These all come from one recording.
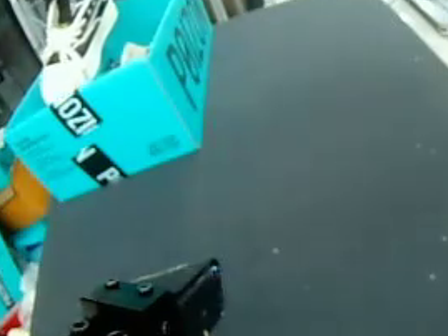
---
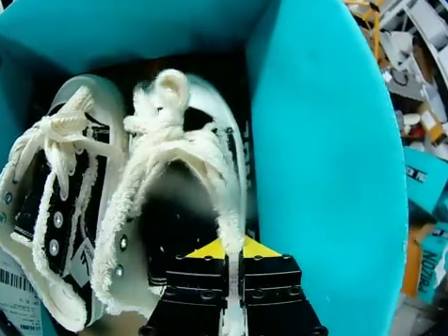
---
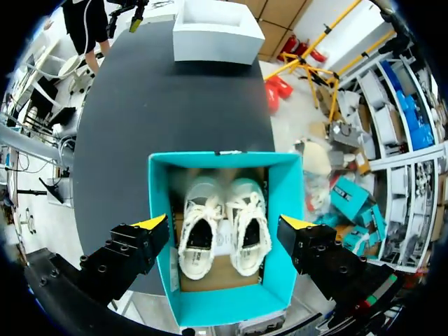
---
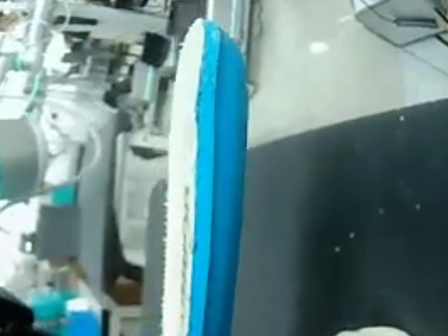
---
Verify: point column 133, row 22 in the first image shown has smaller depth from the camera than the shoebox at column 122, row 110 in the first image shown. No.
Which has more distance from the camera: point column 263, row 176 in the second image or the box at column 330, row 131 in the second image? Point column 263, row 176 in the second image.
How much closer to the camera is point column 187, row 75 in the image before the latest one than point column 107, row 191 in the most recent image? 86.7 centimetres.
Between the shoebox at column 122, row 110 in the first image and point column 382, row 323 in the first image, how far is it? ~37.8 centimetres.
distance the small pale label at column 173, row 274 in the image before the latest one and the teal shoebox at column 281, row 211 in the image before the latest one ~29.6 centimetres.
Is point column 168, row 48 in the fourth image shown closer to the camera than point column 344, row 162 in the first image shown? No.
